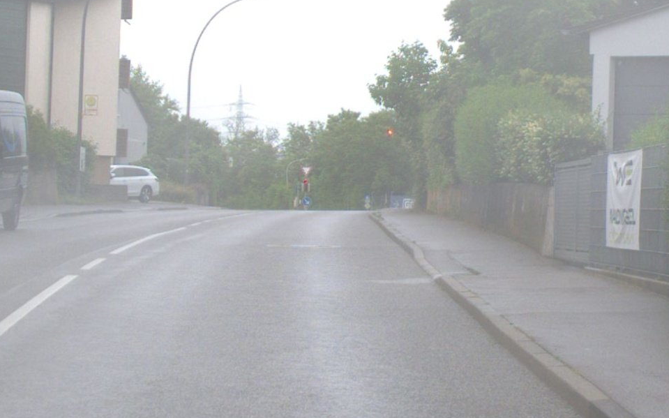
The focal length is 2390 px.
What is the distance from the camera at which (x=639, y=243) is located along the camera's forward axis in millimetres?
24896

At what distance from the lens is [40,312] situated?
21.1 m

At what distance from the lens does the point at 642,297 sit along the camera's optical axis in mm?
22814

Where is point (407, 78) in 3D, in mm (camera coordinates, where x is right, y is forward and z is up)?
(2193, 72296, 3929)

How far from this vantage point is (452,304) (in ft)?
76.9

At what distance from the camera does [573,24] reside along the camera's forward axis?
46371 millimetres

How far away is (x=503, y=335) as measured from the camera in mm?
19374

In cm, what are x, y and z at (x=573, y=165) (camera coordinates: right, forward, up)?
(324, 3238, 59)

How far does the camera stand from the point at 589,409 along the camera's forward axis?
13.7 m

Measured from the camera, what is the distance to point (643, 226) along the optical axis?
24.5 meters

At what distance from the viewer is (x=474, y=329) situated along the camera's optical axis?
20.3m
